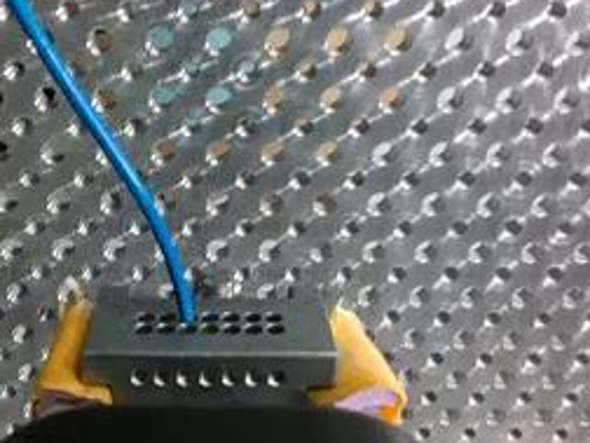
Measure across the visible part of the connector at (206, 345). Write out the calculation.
Actual span ~ 4.0 cm
Edge pixels: (85, 345), (335, 345)
Span in pixels = 335 - 85 = 250 px
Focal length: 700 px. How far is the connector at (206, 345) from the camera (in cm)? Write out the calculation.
Distance from the camera = focal length * actual span / span in pixels = 700 * 4.0 / 250 = 11.2 cm
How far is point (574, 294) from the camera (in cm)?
28.3
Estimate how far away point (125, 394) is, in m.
0.113
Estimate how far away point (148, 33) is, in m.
0.239
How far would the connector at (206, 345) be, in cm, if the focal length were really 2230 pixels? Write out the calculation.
Distance from the camera = focal length * actual span / span in pixels = 2230 * 4.0 / 250 = 35.7 cm
